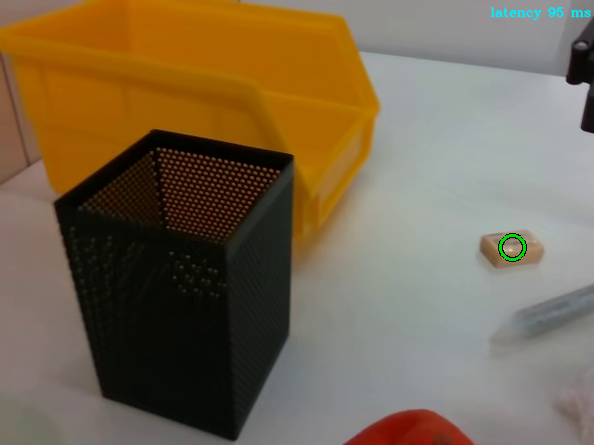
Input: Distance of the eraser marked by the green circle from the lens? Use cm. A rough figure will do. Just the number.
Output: 36
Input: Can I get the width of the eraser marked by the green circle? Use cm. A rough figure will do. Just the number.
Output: 2
